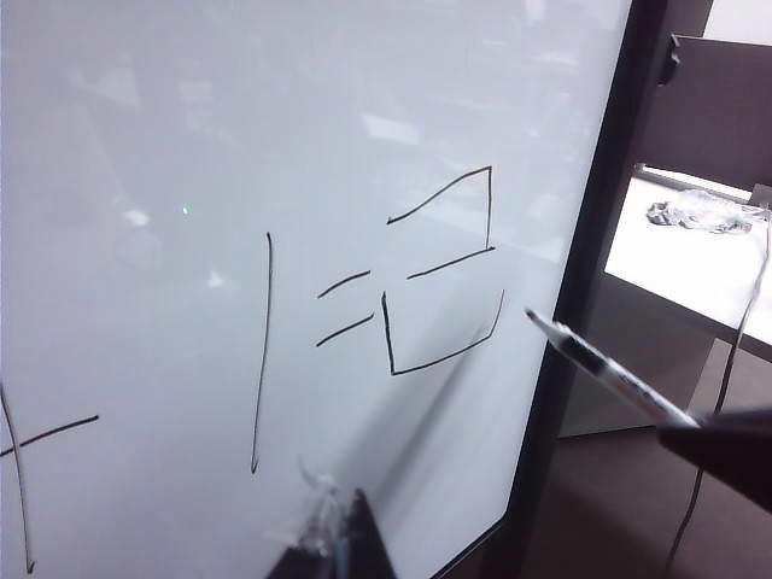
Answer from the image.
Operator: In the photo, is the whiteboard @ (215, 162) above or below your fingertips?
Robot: Above.
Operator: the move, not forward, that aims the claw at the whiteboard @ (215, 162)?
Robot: Left by 2.3 inches, then up by 0.9 inches.
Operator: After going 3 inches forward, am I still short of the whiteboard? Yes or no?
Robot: Yes.
